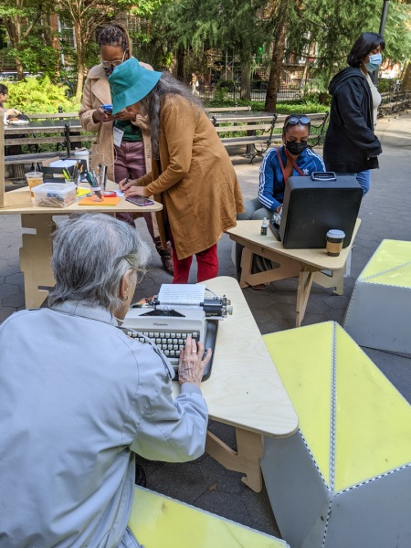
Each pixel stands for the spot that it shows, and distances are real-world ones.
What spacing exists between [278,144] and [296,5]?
14.5 ft

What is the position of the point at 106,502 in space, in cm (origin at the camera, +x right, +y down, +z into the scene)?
(-23, 53, 103)

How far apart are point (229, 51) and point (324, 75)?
10.1 ft

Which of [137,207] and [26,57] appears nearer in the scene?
[137,207]

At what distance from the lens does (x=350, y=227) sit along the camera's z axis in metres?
2.72

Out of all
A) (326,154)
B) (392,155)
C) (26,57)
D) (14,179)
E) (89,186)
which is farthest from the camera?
(26,57)

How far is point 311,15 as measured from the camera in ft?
36.7

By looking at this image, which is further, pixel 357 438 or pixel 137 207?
pixel 137 207

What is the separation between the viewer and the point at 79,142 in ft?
25.4

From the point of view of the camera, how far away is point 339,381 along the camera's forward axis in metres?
1.84

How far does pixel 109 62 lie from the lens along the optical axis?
3.04m

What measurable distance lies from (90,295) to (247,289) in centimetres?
270

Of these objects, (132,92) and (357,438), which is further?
(132,92)

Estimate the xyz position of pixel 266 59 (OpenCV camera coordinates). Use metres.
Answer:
(1.80, -6.33, 13.09)

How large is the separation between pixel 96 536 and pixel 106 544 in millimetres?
66

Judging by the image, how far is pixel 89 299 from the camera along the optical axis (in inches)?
44.8

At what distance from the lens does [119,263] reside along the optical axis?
3.85ft

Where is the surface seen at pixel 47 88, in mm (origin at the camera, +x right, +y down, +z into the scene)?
(-3648, -4279, 10188)

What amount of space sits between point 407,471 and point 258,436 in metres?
0.53

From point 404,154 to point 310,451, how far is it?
9.89 meters

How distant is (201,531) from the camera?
1.28 metres

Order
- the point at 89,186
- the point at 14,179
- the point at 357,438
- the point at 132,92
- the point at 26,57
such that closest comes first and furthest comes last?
the point at 357,438 → the point at 132,92 → the point at 89,186 → the point at 14,179 → the point at 26,57

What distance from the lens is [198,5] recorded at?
39.1 feet
